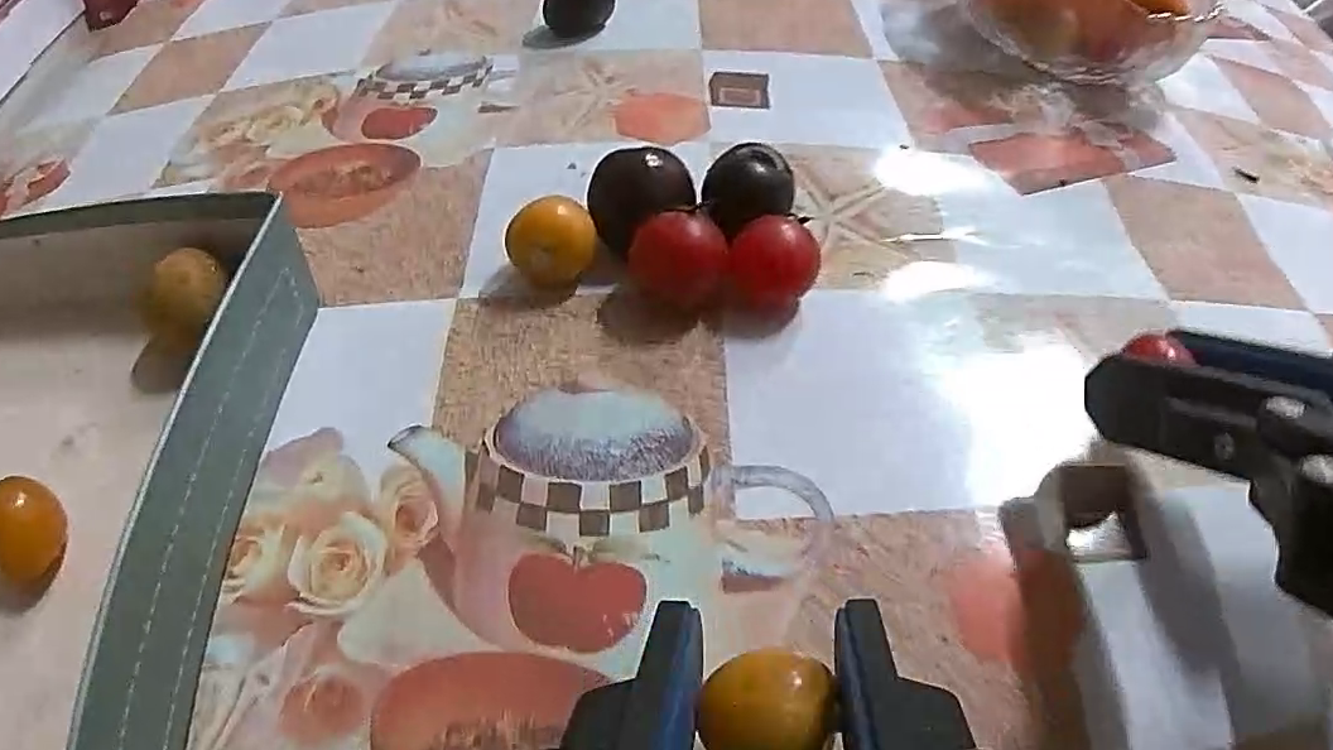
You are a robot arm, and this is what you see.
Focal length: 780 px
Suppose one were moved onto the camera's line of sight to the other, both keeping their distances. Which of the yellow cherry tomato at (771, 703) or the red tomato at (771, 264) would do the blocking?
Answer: the yellow cherry tomato
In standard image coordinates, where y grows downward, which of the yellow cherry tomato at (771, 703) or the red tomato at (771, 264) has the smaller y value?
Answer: the red tomato
